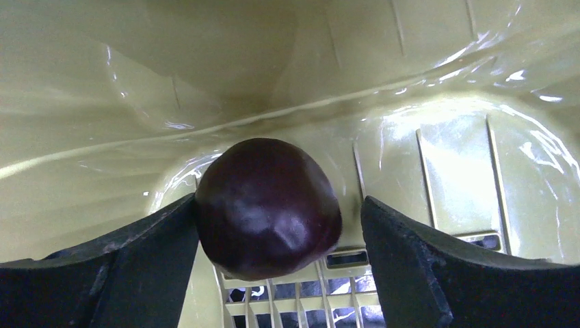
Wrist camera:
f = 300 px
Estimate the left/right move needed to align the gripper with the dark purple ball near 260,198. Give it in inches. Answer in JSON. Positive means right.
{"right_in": -0.3}
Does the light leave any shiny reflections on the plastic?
Yes, bright glare, mostly on the right.
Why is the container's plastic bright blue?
It isn't blue; it's a cream or beige colour.
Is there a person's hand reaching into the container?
No, no hand is visible.
